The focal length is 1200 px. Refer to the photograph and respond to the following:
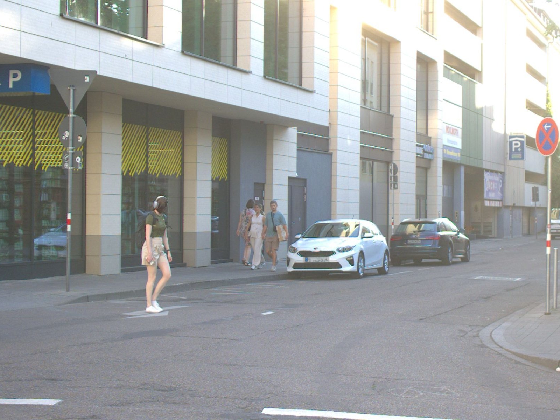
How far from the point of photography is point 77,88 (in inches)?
812

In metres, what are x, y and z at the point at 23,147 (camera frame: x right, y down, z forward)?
(-4.81, -1.17, 22.54)

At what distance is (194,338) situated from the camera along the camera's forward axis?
14.5 meters

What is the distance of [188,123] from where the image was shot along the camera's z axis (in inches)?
1156

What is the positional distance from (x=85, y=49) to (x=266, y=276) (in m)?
8.09

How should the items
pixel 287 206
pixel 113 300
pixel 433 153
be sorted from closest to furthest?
pixel 113 300 < pixel 287 206 < pixel 433 153

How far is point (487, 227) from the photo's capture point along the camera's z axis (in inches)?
2855

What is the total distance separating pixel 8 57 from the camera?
1943cm

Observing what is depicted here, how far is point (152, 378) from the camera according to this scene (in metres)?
10.9

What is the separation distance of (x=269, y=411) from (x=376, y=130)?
3493 cm

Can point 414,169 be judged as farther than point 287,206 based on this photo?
Yes

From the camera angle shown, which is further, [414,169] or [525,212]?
[525,212]

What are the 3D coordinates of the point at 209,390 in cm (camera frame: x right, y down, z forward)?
(-60, 151, 1014)

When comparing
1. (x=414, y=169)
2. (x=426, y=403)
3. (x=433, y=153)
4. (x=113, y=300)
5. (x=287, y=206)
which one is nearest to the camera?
(x=426, y=403)

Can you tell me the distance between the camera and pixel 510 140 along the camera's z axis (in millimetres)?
70157

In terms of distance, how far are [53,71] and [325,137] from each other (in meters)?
18.5

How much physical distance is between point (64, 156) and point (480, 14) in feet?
136

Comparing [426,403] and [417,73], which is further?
[417,73]

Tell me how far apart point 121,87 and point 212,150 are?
5.98 metres

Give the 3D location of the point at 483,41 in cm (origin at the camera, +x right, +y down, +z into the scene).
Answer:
(1064, -879, 6271)

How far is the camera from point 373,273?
28797 mm

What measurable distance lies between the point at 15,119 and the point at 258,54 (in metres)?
8.36

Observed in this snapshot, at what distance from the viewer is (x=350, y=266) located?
91.8 ft
